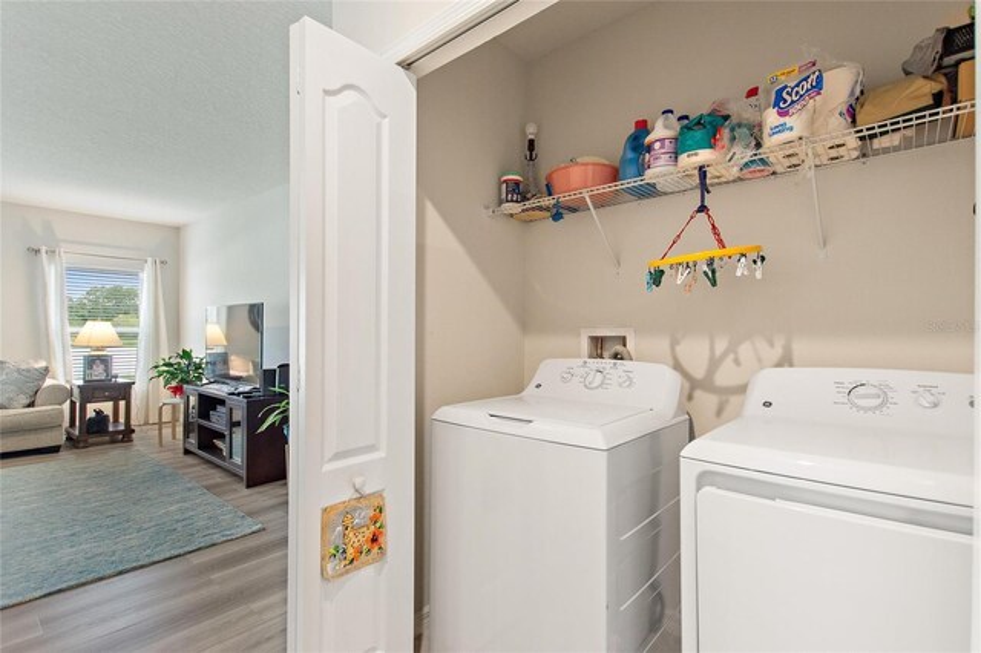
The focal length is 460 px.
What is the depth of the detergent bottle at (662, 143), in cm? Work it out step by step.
Opposite edges: (664, 109), (659, 176)
True size ≈ 21.6 cm
Size in pixels = √((664 - 659)² + (176 - 109)²) = 67 px
Distance = focal length × true size / size in pixels = 460 × 21.6 / 67 = 148.3 cm
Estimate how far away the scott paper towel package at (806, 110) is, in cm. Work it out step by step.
Opposite edges: (817, 60), (817, 165)
True size ≈ 27.6 cm
Size in pixels = 165 - 60 = 105 px
Distance = focal length × true size / size in pixels = 460 × 27.6 / 105 = 120.9 cm
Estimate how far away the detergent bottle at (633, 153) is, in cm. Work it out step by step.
Opposite edges: (637, 119), (630, 180)
True size ≈ 21.9 cm
Size in pixels = √((637 - 630)² + (180 - 119)²) = 61 px
Distance = focal length × true size / size in pixels = 460 × 21.9 / 61 = 165.1 cm
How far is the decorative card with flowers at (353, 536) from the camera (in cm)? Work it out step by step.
Opposite edges: (381, 491), (324, 579)
True size ≈ 28.6 cm
Size in pixels = √((381 - 324)² + (579 - 491)²) = 105 px
Distance = focal length × true size / size in pixels = 460 × 28.6 / 105 = 125.3 cm
